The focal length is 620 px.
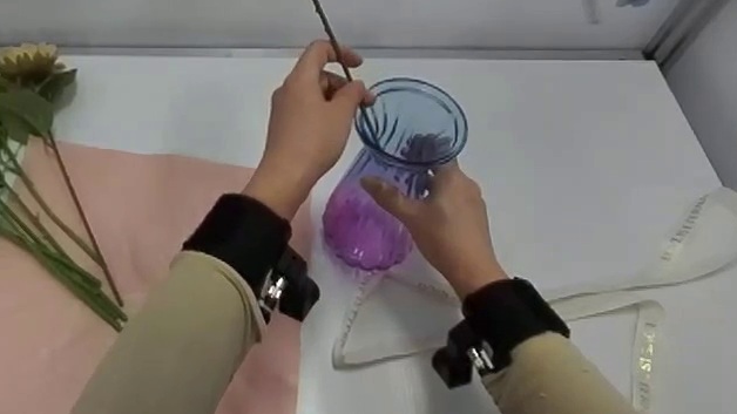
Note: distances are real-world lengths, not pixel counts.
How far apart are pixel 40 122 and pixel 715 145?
88.5cm

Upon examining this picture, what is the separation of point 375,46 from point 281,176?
59.3 cm

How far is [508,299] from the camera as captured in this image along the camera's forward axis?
52.7 cm

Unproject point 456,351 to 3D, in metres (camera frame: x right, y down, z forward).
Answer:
(0.068, 0.116, 0.552)

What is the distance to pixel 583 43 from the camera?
1004 mm

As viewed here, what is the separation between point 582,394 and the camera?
18.52 inches

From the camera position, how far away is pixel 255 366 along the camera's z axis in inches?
25.51

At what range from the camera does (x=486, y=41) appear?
99.7 cm

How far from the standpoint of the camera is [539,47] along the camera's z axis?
100.6cm

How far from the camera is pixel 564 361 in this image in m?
0.492

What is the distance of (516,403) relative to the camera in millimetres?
502

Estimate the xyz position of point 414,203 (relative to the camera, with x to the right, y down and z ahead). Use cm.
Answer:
(4.0, -0.4, 59.0)

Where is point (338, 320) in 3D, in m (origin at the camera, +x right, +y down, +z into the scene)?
(-0.033, 0.121, 0.691)

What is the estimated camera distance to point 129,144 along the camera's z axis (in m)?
0.740

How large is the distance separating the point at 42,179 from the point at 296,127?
0.416 metres
